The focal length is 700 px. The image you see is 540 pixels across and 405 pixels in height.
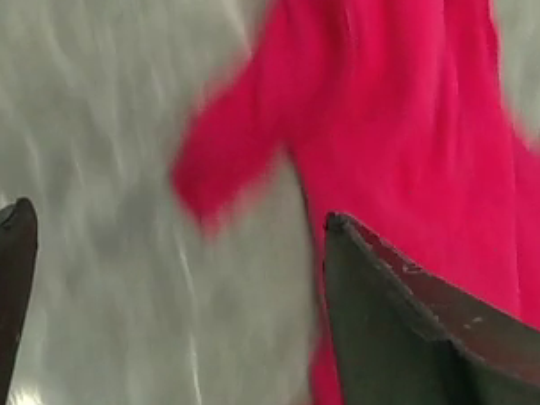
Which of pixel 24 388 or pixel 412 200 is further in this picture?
pixel 412 200

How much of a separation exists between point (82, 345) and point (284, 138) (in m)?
0.14

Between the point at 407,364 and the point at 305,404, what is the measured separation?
0.31m

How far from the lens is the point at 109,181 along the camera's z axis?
333 millimetres

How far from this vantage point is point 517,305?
0.41 metres

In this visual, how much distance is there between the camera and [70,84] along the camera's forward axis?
1.056 ft

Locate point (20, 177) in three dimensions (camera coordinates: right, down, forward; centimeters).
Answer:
(-11.6, -1.1, 31.4)

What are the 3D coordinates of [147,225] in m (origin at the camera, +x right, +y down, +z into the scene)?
(-0.061, 0.011, 0.342)

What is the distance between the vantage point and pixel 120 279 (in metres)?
0.34

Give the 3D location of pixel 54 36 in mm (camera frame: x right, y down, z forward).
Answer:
(-102, -78, 317)

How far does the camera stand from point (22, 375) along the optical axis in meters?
0.32

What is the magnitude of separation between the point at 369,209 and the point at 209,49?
117 mm

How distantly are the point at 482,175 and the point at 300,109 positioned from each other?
4.61 inches

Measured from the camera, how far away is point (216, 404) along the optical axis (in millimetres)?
364

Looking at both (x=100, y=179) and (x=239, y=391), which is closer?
(x=100, y=179)

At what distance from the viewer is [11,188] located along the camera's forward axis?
1.026 ft

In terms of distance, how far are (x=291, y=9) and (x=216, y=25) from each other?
0.04m

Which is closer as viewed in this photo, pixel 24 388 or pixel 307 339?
pixel 24 388

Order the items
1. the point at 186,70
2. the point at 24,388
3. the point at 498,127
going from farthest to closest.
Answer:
the point at 498,127 > the point at 186,70 > the point at 24,388

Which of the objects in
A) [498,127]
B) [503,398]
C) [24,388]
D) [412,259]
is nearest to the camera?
[503,398]

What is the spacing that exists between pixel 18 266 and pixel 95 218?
0.20 meters

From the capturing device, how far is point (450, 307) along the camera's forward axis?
97 millimetres

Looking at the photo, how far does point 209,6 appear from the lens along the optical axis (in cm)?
35.1
